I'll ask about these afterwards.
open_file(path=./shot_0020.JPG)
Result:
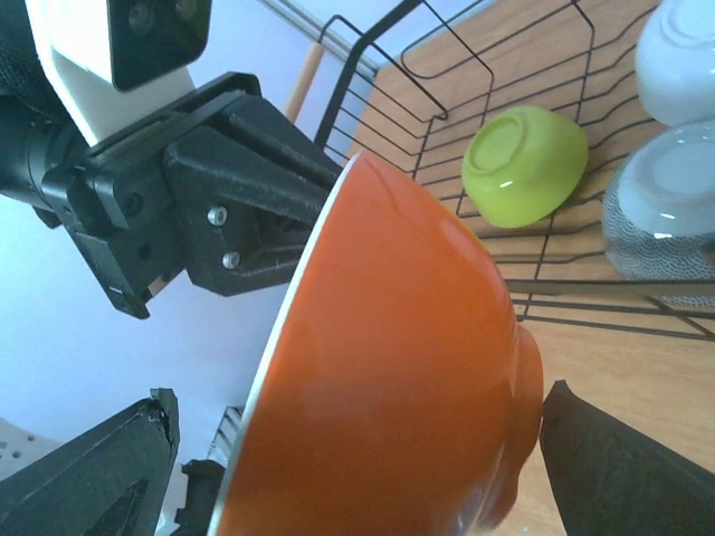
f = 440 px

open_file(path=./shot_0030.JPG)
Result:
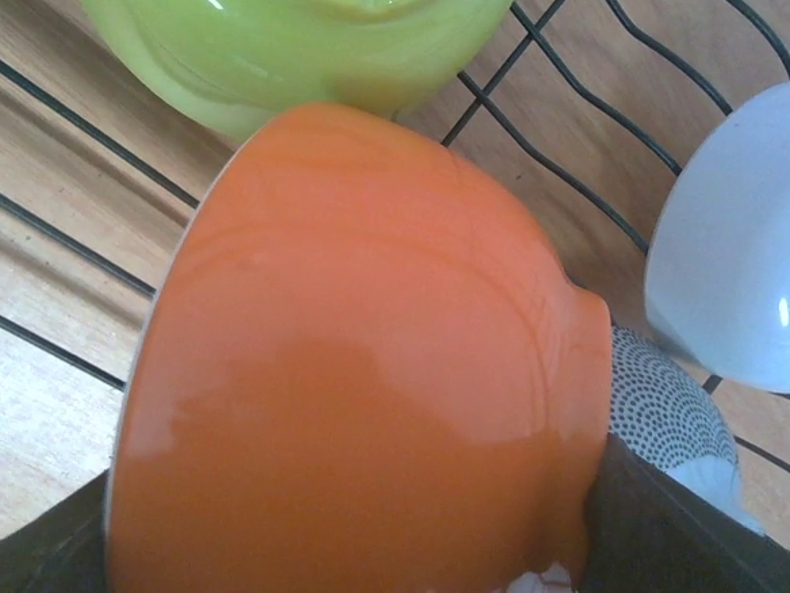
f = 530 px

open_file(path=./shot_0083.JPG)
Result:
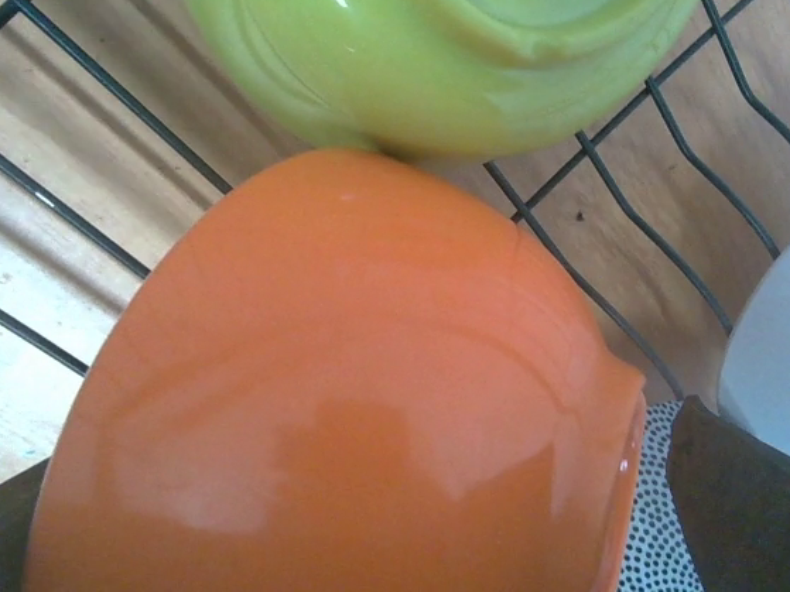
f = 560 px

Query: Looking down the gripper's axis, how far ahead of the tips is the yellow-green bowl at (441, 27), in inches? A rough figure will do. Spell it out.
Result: one inch
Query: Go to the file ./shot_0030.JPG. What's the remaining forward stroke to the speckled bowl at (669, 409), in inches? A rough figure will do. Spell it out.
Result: two inches
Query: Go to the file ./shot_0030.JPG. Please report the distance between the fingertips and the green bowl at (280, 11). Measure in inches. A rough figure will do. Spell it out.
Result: three inches
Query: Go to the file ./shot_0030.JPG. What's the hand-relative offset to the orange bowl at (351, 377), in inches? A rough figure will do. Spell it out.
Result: zero inches left, one inch up, zero inches back
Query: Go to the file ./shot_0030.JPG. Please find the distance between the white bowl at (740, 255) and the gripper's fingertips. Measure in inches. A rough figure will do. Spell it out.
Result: five inches
